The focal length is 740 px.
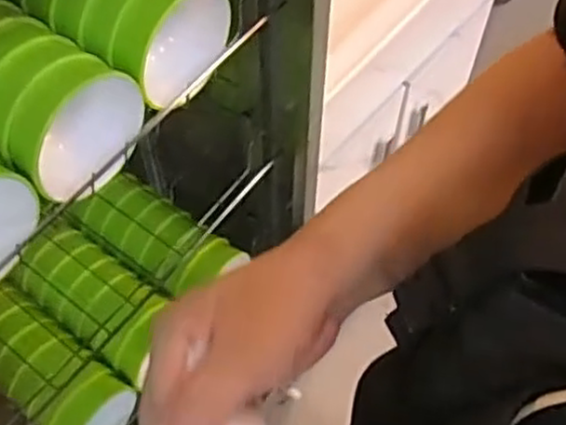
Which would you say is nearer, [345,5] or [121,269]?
[121,269]

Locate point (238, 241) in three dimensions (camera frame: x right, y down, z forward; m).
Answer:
(-0.062, 0.041, 1.035)

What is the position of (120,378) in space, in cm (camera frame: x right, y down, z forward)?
(-20.3, 20.7, 91.8)

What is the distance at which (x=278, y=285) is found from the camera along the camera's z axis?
378mm

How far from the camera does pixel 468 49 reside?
1349 mm

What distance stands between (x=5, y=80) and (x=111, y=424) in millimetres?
511

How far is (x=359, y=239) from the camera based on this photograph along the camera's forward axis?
0.391 meters

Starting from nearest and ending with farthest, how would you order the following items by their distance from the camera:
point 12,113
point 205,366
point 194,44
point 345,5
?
point 205,366 < point 12,113 < point 194,44 < point 345,5

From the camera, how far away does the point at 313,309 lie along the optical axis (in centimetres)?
37.8

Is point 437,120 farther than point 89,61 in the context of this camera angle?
No

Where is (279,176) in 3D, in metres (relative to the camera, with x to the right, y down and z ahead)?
(-0.005, -0.049, 1.010)

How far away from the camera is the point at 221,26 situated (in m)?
0.631

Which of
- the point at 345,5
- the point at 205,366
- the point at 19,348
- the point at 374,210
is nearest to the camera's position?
the point at 205,366

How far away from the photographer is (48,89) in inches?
20.47

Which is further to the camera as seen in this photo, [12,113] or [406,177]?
[12,113]

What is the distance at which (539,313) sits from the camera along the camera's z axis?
0.915 ft

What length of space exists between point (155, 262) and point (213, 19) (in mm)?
381

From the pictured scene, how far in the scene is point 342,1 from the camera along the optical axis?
1.316 meters

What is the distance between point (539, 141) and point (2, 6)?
1.403 feet

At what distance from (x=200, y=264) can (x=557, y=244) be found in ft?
2.418

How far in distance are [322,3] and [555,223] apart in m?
0.455

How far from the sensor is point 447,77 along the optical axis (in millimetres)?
1353

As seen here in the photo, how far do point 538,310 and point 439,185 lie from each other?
0.141 meters
